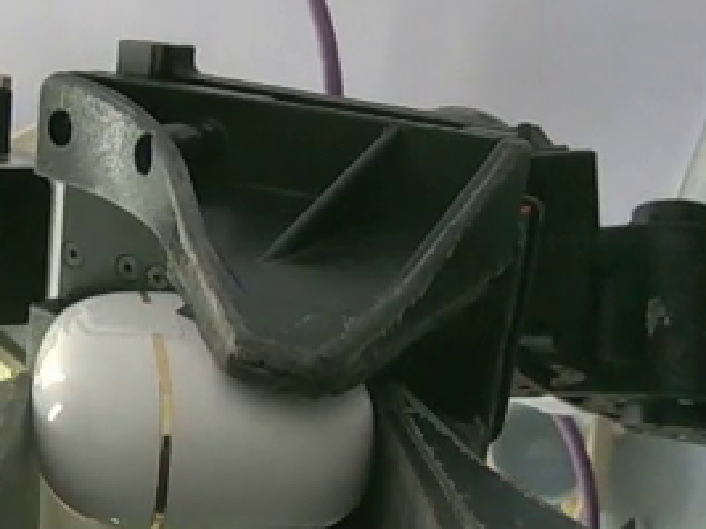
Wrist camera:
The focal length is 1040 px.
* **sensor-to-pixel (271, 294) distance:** 14 cm
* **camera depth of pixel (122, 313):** 13 cm
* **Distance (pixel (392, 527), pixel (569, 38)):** 62 cm
